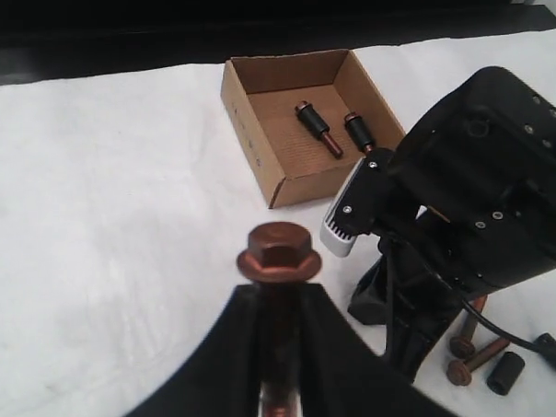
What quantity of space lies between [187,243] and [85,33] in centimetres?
28.1

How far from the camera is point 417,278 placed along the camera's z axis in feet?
0.872

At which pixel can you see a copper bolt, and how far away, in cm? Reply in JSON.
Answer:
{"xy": [278, 266], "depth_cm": 10.6}

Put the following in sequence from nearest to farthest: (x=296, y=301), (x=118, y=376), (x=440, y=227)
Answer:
(x=296, y=301) < (x=440, y=227) < (x=118, y=376)

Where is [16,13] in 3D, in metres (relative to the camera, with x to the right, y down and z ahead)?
(-0.282, -0.210, 0.483)

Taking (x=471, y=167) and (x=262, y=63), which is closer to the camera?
(x=471, y=167)

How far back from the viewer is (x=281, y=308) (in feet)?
0.349

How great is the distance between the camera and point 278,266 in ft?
0.348

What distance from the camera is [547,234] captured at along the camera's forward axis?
0.190 meters

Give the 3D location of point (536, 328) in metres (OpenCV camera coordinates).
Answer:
(0.238, 0.110, 0.430)

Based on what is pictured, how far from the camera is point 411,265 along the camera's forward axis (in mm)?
267

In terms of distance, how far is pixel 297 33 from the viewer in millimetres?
581

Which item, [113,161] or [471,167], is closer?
[471,167]

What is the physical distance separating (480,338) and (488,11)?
0.547 meters

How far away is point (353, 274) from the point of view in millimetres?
413

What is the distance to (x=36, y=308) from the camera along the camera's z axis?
336 mm

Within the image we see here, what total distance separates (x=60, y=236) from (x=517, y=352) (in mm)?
404

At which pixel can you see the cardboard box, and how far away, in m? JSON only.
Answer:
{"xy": [255, 128], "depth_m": 0.417}

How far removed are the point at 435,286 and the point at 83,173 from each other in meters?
0.307
